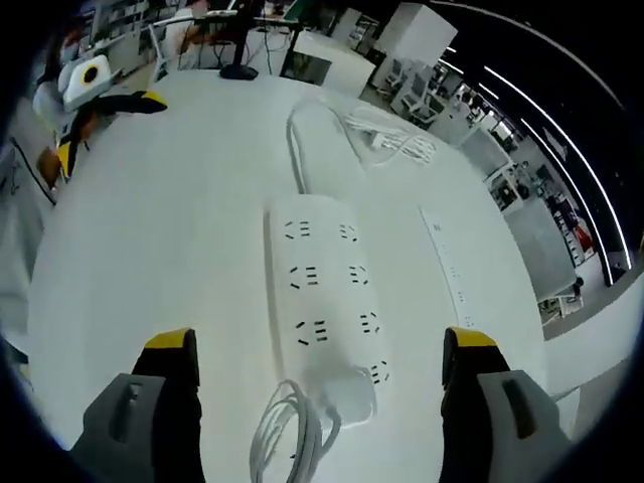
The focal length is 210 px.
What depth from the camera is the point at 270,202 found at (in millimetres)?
236

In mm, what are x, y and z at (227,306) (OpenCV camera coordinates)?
(-79, 57, 165)

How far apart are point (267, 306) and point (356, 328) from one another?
0.079 metres

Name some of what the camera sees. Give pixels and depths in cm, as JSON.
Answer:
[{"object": "table", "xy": [151, 231], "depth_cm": 16.3}]

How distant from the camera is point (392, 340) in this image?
19.5 cm

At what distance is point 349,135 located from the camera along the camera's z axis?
14.89 inches

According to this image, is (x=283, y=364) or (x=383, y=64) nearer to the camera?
(x=283, y=364)

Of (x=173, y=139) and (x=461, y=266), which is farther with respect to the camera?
(x=461, y=266)

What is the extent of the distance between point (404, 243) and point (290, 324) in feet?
0.642

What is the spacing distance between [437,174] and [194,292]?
555 mm

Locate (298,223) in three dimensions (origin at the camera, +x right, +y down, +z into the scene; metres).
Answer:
(-0.020, -0.015, 0.195)

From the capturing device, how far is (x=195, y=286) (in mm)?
161

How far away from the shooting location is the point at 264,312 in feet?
0.571

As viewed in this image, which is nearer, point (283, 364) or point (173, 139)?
point (283, 364)

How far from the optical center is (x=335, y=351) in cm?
14.2

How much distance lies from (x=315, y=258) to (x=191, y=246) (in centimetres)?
11.9

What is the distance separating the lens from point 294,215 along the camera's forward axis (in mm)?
200

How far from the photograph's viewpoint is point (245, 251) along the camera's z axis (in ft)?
0.645
